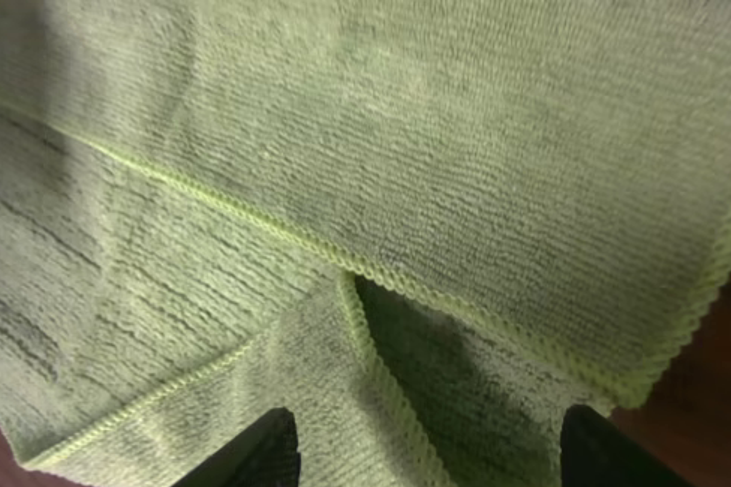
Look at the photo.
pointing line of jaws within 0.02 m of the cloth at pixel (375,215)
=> Nope.
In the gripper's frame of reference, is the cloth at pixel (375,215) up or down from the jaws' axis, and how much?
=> Up 2.9 cm.
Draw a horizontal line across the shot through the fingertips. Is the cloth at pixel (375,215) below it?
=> Nope.
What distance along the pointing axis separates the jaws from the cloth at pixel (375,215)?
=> 5.4 cm.
